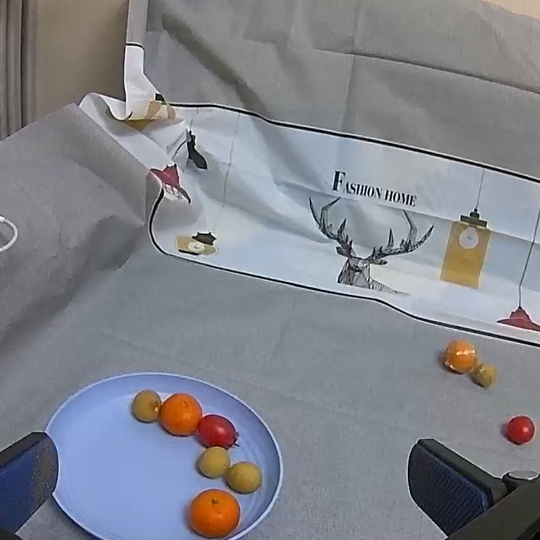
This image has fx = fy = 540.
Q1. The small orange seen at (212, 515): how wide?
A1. 3.8 centimetres

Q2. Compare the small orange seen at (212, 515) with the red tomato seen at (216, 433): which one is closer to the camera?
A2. the small orange

